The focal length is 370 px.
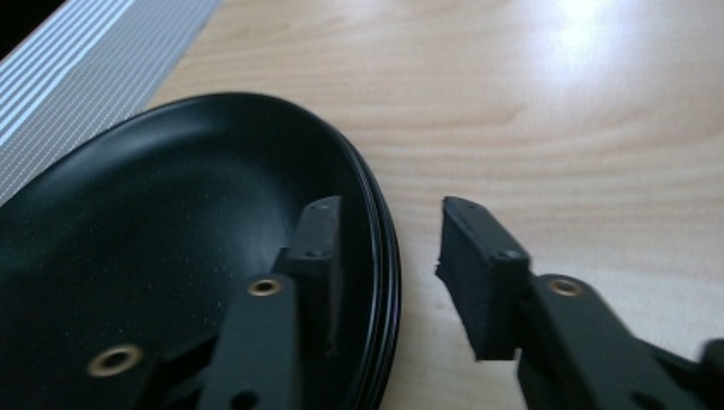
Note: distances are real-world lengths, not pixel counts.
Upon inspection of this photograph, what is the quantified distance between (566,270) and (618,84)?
0.104 metres

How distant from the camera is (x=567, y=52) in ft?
0.659

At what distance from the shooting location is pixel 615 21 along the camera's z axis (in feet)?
0.666

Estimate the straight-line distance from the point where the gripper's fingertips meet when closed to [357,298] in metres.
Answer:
0.024

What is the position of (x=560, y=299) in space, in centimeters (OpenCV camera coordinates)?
(3.6, 1.7, 6.6)

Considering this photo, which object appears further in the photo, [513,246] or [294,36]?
[294,36]

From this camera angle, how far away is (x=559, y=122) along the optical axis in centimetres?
17.9

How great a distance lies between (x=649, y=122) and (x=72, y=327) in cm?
28.8

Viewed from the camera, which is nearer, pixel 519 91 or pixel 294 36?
pixel 519 91

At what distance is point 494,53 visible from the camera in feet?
0.710

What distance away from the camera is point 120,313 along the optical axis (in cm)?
17.9

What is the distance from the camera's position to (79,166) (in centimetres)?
20.1

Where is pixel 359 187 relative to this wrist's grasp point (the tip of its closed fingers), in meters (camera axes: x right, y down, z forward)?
(-0.010, -0.013, 0.021)

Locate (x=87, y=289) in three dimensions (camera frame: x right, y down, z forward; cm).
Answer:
(-14.0, 4.4, 18.9)

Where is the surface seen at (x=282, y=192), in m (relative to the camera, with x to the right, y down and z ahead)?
(-0.038, -0.006, 0.177)

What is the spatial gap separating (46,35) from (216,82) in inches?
13.73

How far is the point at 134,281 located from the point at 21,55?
449 mm

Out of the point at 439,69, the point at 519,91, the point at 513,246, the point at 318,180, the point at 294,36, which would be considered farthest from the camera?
the point at 294,36

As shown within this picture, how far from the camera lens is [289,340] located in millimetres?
57

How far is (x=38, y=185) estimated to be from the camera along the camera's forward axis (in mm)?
195

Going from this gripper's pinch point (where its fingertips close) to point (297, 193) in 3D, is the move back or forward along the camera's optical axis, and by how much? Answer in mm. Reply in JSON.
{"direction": "forward", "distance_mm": 60}

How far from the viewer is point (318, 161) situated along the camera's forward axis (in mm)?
166

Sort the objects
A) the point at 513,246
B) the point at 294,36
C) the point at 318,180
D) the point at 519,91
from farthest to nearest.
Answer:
the point at 294,36 → the point at 519,91 → the point at 318,180 → the point at 513,246

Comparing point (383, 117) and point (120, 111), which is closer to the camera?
point (383, 117)

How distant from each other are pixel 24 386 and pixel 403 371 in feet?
0.571

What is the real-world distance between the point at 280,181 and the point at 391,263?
82 mm

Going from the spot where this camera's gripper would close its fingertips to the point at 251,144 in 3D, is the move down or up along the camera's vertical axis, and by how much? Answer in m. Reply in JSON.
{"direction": "up", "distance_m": 0.037}
